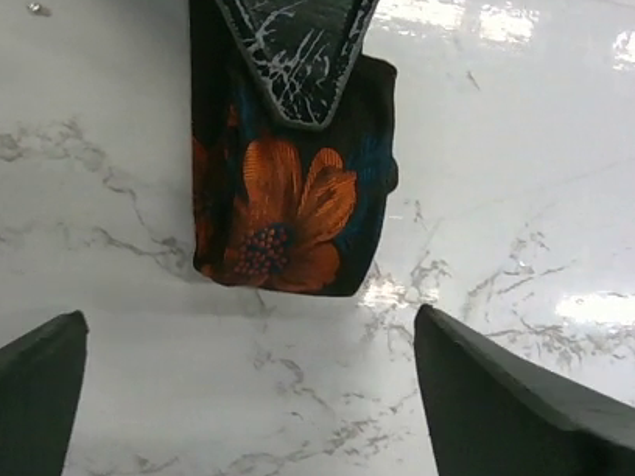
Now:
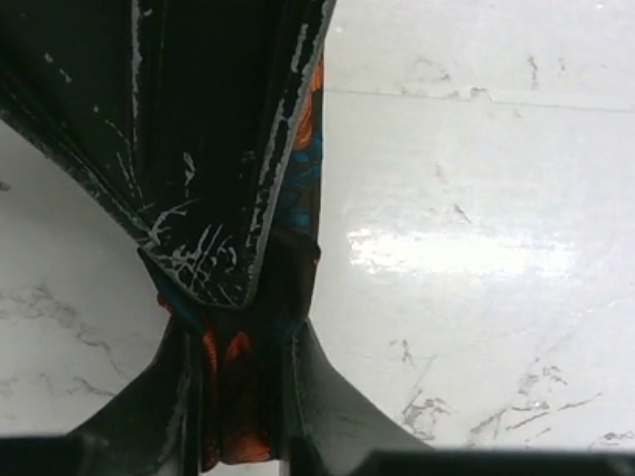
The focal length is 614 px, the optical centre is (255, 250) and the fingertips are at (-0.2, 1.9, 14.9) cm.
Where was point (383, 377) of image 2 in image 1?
[397, 236]
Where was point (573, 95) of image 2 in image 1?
out of view
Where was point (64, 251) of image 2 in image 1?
[101, 88]
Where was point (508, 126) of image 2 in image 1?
[514, 3]
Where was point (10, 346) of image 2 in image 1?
[28, 189]
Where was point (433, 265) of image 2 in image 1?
[446, 127]
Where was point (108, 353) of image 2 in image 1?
[133, 201]
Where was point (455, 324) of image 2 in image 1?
[460, 187]
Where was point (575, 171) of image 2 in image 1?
[564, 50]
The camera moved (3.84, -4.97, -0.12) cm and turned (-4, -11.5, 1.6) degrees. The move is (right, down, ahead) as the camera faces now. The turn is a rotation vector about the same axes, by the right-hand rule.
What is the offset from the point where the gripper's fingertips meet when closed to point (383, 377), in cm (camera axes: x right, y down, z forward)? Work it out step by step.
Match in image 1: (397, 236)
Lens distortion: small
Without the rotation = (397, 236) rotated by (4, 11.5, -1.6) degrees = (535, 184)
Shift in y = 184 - 377 = -193 px
Pixels from centre = 184 - 250 = -66 px
Depth = (focal length × move down - pixels from centre × move ahead) / shift = (614 × (-4.97) - (-66) × (-0.12)) / (-193) = (-3051.58 - 7.92) / (-193) = -3059.5 / (-193) = 15.9 cm
Right of the camera = (x - centre x) × depth / focal length = (383 - 255) × 15.9 / 614 = 3.3 cm
Down from the camera = (y - centre y) × depth / focal length = (377 - 250) × 15.9 / 614 = 3.3 cm
Offset = (right, down, depth) - fingertips = (3.3, 3.3, 15.9) - (-0.2, 1.9, 14.9) = (3.5, 1.4, 1.0) cm
Is that point where the fingertips would close? maybe
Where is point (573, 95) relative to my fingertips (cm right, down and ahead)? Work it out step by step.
Match in image 1: out of view, so can't triangulate
Depth by eye ≈ 13.8 cm
Right of the camera = (x - centre x) × depth / focal length = (573 - 255) × 13.8 / 614 = 7.1 cm
Down from the camera = (y - centre y) × depth / focal length = (95 - 250) × 13.8 / 614 = -3.5 cm
Offset = (right, down, depth) - fingertips = (7.1, -3.5, 13.8) - (-0.2, 1.9, 14.9) = (7.3, -5.4, -1.1) cm
Is that point where the fingertips would close? no
